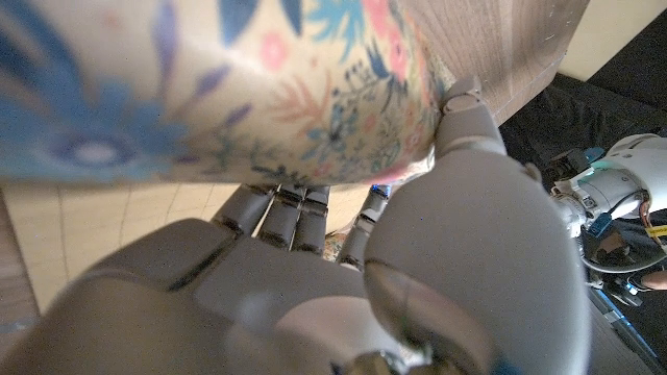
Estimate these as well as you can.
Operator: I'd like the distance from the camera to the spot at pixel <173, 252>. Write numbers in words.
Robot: six centimetres
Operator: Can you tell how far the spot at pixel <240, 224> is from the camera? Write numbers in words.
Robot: nine centimetres
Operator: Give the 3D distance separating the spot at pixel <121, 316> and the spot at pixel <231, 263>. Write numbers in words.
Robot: two centimetres
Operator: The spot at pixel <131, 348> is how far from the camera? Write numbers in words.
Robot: four centimetres
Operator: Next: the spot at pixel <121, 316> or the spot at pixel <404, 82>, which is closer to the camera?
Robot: the spot at pixel <121, 316>
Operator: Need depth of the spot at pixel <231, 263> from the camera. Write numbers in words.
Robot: six centimetres
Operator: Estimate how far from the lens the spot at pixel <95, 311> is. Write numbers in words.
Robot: five centimetres
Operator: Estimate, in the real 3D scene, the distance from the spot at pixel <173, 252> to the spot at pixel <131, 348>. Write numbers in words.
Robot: two centimetres
